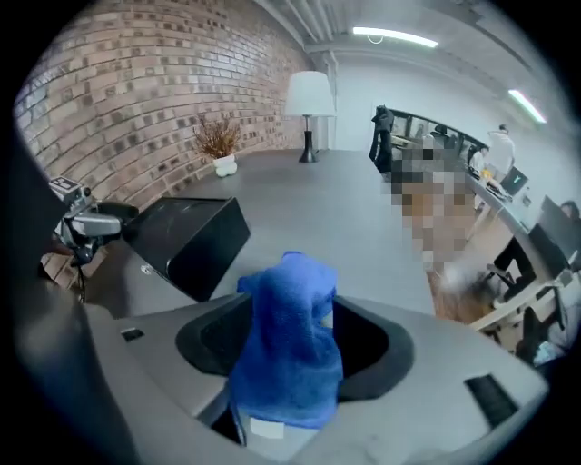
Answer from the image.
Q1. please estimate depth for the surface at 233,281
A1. The surface at 233,281 sits about 18.4 centimetres away.

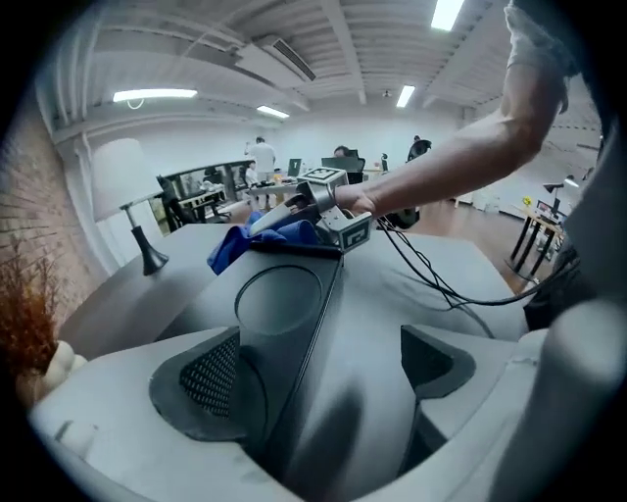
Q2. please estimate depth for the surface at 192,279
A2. The surface at 192,279 sits about 26.5 centimetres away.

